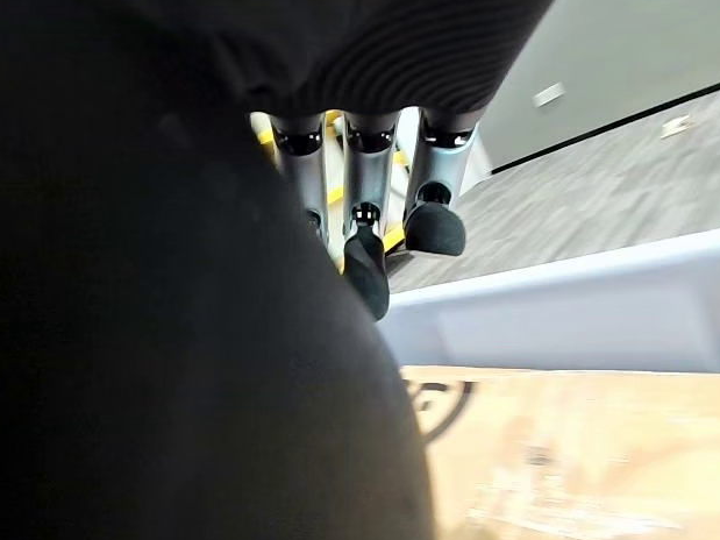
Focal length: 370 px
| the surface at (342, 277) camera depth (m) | 0.069 |
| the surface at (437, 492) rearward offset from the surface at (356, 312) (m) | 0.198 |
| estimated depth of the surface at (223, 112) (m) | 0.054 |
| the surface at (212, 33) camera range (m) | 0.053 |
